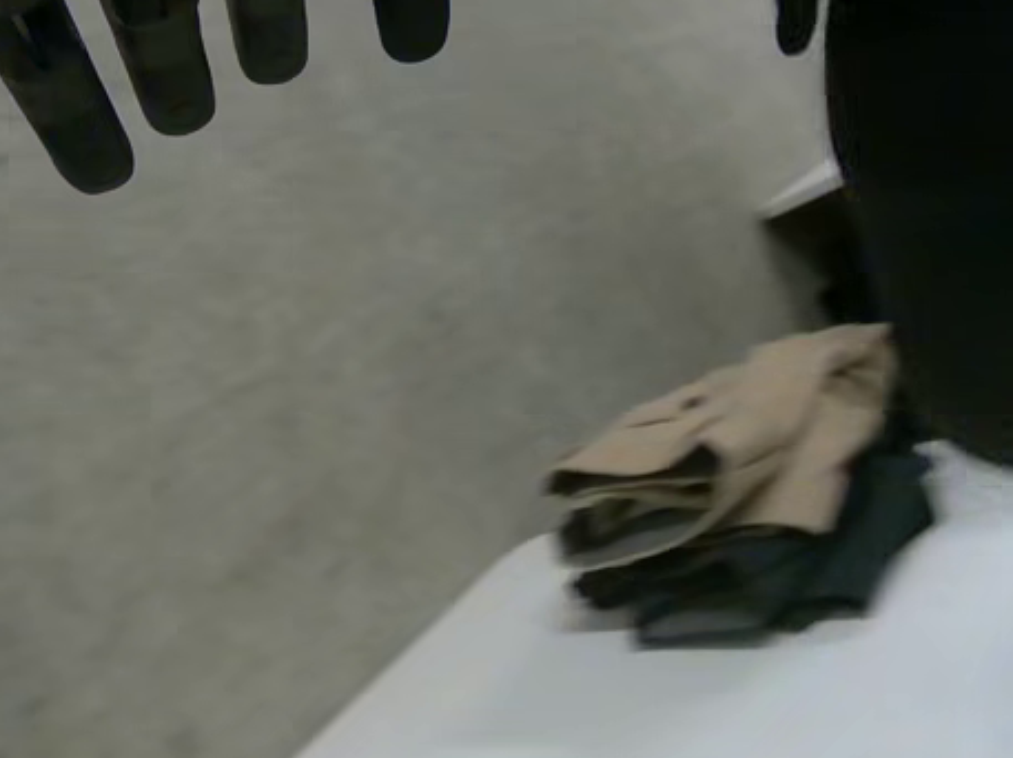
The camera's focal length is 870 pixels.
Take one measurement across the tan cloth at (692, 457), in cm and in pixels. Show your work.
Actual size ≈ 23.2 cm
Endpoints: (548, 486), (883, 419)
Size in pixels = √((883 - 548)² + (486 - 419)²) = 342 px
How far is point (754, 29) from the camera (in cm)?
191.7
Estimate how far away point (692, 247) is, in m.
1.464
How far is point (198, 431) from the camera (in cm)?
77.1
